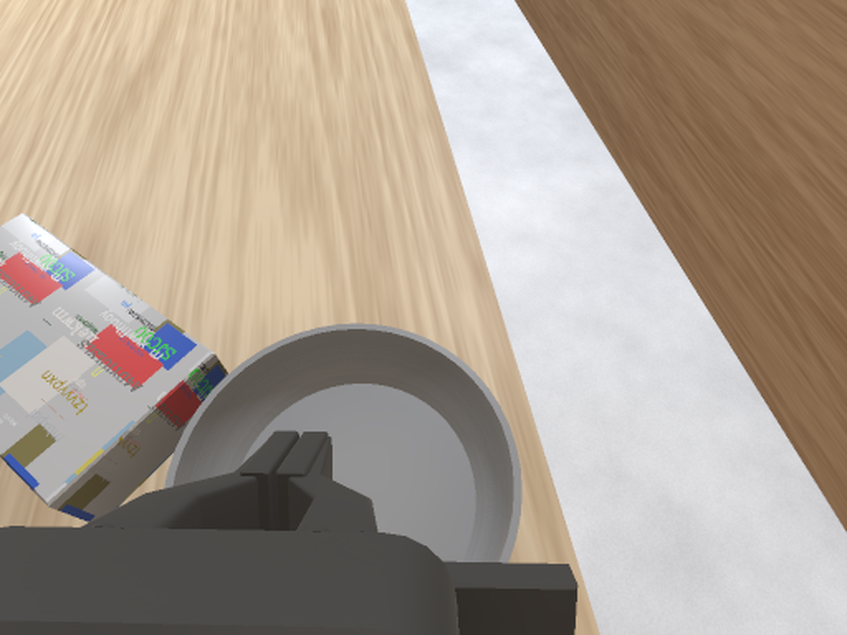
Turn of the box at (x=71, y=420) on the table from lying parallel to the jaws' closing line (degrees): 34
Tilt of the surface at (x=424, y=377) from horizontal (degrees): 66
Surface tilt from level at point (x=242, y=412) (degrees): 70
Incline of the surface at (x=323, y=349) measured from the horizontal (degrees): 81
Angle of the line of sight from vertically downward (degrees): 34
